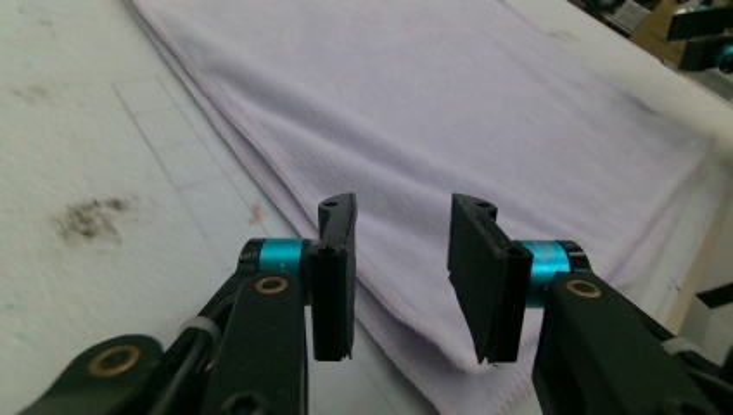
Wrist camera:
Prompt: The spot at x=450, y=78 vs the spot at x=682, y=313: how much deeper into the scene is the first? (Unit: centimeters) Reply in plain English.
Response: 7.9 cm farther.

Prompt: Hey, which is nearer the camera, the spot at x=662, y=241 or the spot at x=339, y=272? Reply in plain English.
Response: The spot at x=339, y=272, I think.

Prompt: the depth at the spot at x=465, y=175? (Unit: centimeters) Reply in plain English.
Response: 20.6 cm.

